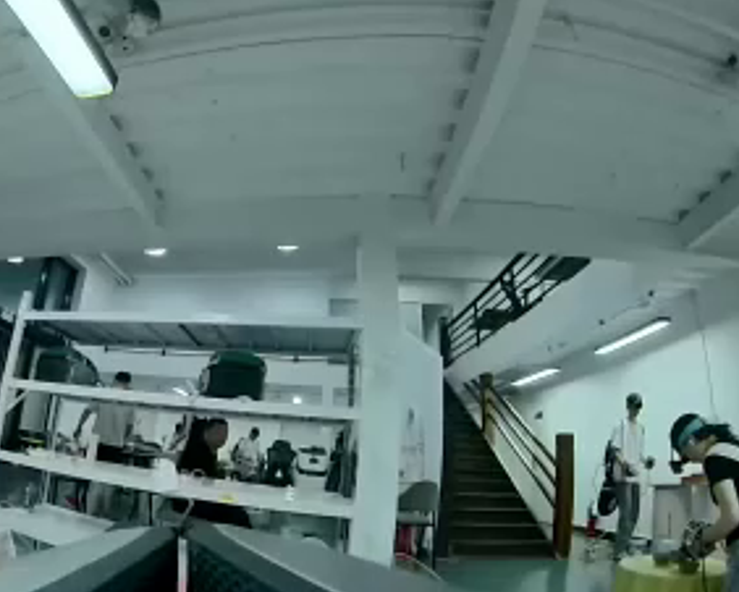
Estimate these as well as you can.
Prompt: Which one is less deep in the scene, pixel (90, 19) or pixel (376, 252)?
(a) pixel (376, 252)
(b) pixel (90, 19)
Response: b

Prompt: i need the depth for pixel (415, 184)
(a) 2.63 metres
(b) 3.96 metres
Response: a

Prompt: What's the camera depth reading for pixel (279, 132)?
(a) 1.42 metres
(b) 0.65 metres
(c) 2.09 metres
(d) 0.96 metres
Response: c

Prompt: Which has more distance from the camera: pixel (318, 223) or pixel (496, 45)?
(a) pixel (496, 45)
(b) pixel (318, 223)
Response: b

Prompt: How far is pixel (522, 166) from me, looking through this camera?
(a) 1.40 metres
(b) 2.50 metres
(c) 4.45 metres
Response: b

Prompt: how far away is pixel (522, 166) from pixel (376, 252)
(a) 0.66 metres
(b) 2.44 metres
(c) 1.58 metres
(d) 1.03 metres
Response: d

